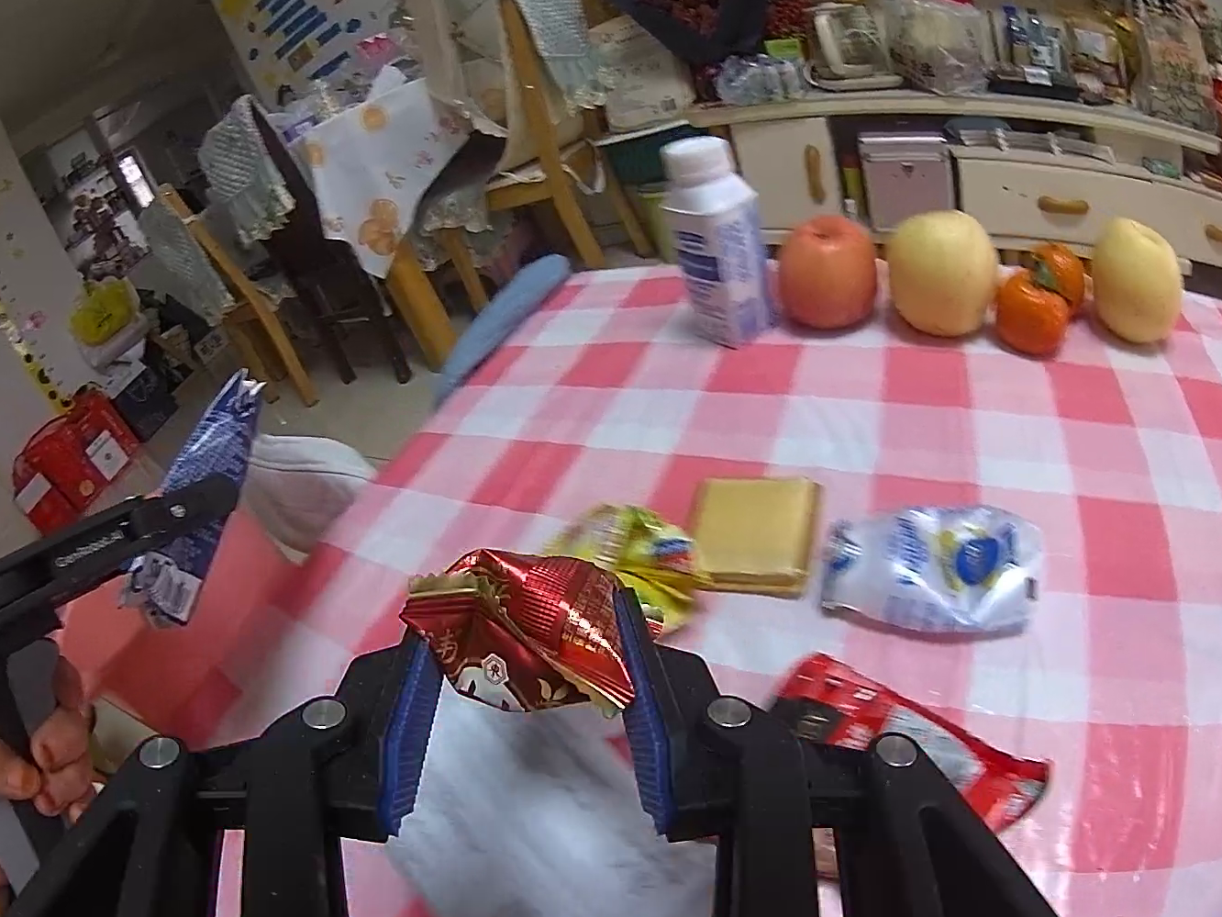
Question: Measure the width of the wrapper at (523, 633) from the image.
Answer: 3.9 centimetres

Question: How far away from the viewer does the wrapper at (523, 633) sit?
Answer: The depth is 10.0 centimetres.

